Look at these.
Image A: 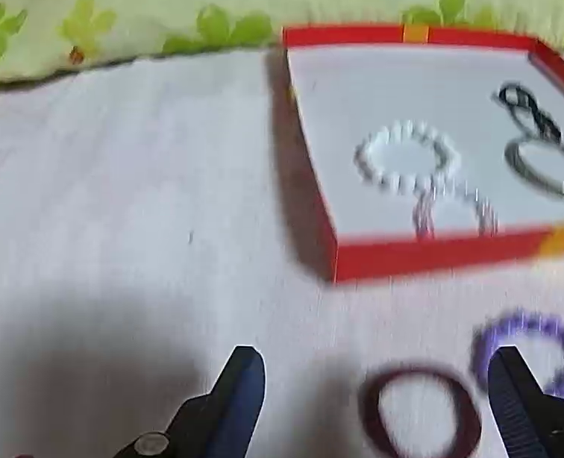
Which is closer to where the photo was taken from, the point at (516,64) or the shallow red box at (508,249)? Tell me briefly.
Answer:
The shallow red box at (508,249), I think.
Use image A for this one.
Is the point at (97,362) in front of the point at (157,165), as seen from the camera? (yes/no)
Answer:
Yes
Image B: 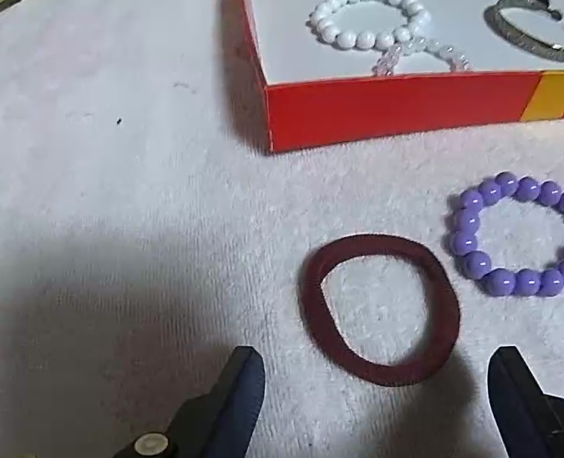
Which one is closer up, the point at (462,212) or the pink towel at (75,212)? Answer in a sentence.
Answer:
I'd say the point at (462,212).
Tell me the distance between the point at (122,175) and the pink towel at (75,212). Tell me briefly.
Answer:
Around 2.5 centimetres.
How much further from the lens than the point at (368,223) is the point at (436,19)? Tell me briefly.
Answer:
Around 7.1 centimetres deeper.
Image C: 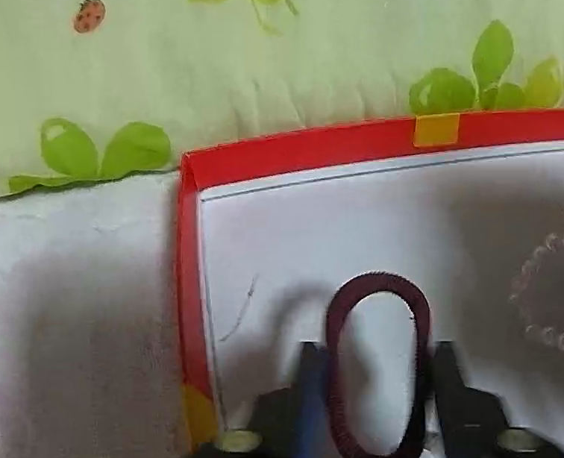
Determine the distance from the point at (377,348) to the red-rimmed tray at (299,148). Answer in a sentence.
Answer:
I'd say 10.1 centimetres.
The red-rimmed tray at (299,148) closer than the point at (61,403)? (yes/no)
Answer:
No
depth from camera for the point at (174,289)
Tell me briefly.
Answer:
Estimated at 19.5 centimetres.
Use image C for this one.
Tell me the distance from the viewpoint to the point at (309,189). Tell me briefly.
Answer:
Looks like 21.8 centimetres.
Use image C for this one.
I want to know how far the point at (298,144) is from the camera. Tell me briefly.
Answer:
About 21.3 centimetres from the camera.
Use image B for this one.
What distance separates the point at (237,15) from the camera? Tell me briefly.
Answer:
26.0 centimetres from the camera.
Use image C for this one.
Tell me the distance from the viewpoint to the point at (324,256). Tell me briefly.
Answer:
About 19.2 centimetres.
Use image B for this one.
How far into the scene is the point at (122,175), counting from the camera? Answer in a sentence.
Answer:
That's 18.6 centimetres.
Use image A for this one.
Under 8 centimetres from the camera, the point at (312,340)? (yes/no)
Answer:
No
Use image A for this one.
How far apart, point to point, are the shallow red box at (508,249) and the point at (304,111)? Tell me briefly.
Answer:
approx 17.9 centimetres
